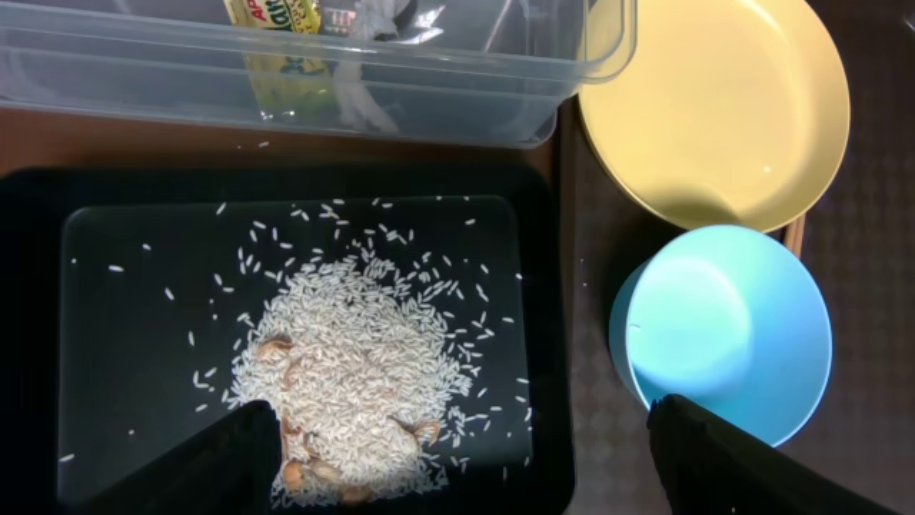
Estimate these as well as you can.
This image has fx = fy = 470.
Q: distance left right from fingers to the black tray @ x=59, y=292?
A: left by 8.2 inches
Q: Along the approach axis, how far is the black tray ahead of the jaws?
A: about 5.4 inches
